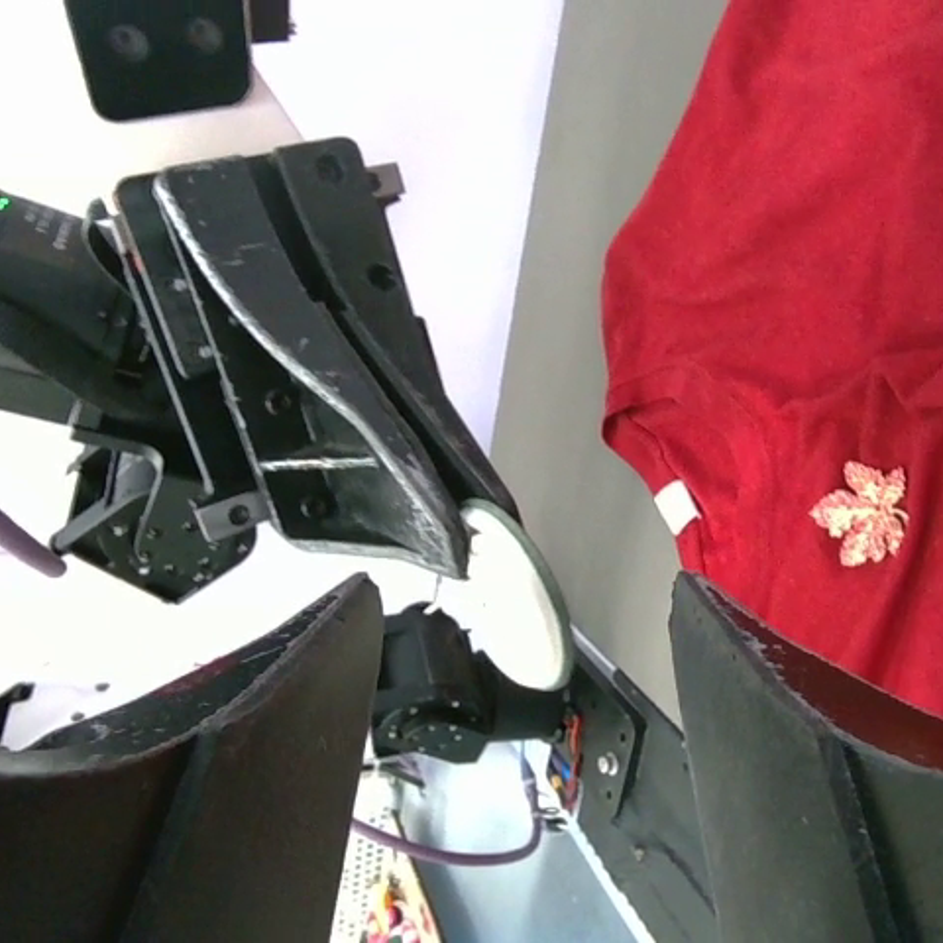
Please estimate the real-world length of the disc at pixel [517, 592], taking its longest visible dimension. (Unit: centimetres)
Looks like 4.3 cm.

